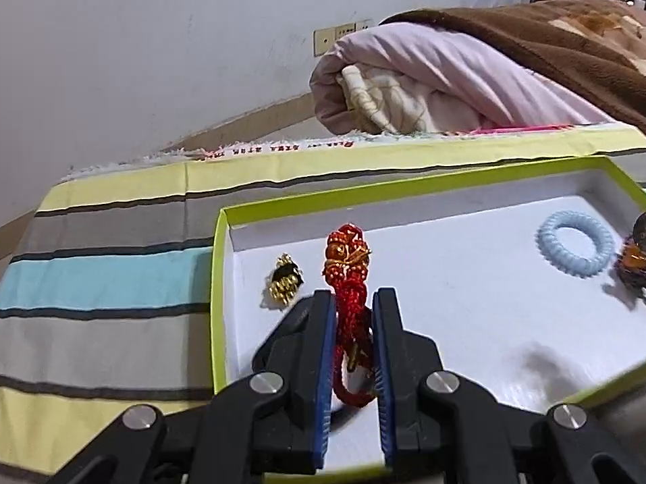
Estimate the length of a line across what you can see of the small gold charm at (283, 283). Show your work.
Actual size ≈ 2.4 cm
Edges: (275, 302), (294, 262)
Size in the image = √((294 - 275)² + (302 - 262)²) = 44 px
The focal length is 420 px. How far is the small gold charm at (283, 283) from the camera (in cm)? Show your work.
Distance from the camera = focal length × actual size / size in the image = 420 × 2.4 / 44 = 22.9 cm
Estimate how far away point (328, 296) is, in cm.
11.5
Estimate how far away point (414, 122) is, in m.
0.56
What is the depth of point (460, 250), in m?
0.24
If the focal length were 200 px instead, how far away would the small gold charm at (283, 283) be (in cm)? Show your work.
Distance from the camera = focal length × actual size / size in the image = 200 × 2.4 / 44 = 10.9 cm
